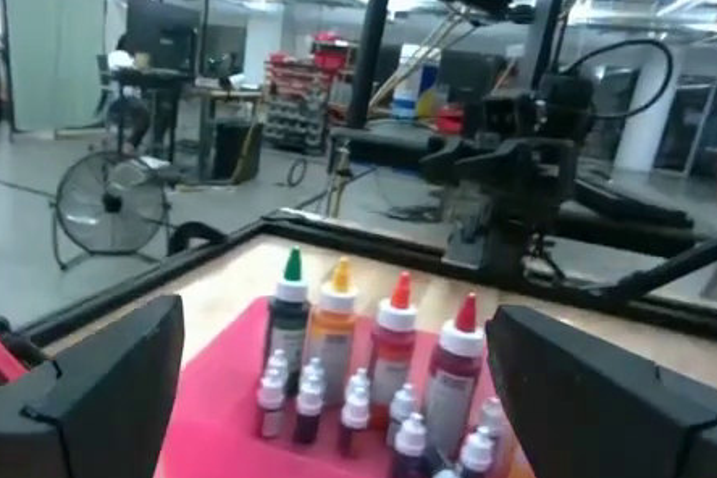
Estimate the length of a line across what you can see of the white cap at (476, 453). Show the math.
Physical span ≈ 2.5 cm
Opposite edges: (475, 470), (479, 429)
Span in pixels = √((479 - 475)² + (470 - 429)²) = 41 px
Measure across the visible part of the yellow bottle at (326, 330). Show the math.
Physical span ≈ 3.7 cm
Opposite edges: (308, 328), (353, 333)
Span in pixels = √((353 - 308)² + (333 - 328)²) = 45 px
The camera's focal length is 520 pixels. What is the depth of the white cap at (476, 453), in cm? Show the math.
Distance from the camera = focal length · physical span / span in pixels = 520 · 2.5 / 41 = 31.7 cm
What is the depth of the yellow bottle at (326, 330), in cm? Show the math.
Distance from the camera = focal length · physical span / span in pixels = 520 · 3.7 / 45 = 42.8 cm
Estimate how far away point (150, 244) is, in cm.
303.1
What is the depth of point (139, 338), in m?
0.081
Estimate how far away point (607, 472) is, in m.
0.074
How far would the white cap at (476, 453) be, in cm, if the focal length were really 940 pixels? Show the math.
Distance from the camera = focal length · physical span / span in pixels = 940 · 2.5 / 41 = 57.3 cm
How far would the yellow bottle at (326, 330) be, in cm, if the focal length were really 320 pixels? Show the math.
Distance from the camera = focal length · physical span / span in pixels = 320 · 3.7 / 45 = 26.3 cm
